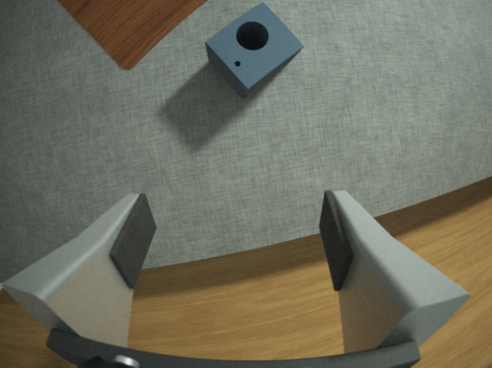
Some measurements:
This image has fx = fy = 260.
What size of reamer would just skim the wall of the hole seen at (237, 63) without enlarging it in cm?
0.5 centimetres.
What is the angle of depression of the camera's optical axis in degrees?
79°.
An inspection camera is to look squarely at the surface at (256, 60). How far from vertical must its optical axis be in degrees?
0°.
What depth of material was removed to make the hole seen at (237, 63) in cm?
0.8 centimetres.
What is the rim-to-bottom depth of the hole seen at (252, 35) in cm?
4.3 centimetres.
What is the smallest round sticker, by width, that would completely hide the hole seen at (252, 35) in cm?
2.8 centimetres.
